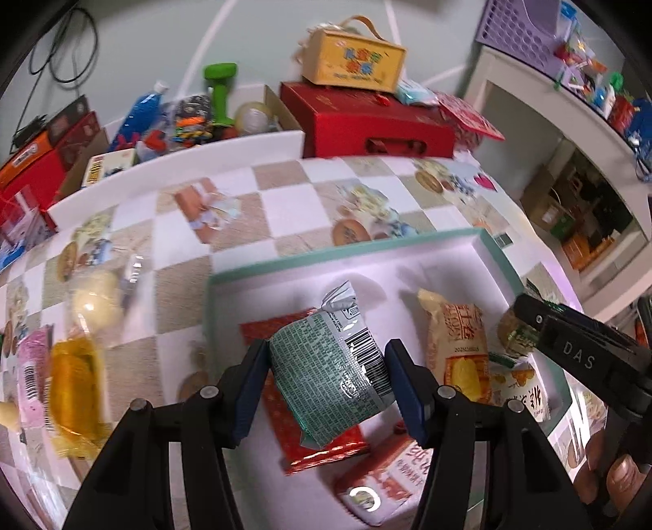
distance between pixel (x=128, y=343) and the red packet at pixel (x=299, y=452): 6.5 inches
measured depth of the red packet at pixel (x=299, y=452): 5.2 inches
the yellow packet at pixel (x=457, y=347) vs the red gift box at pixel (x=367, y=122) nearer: the yellow packet
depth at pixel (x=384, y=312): 8.1 inches
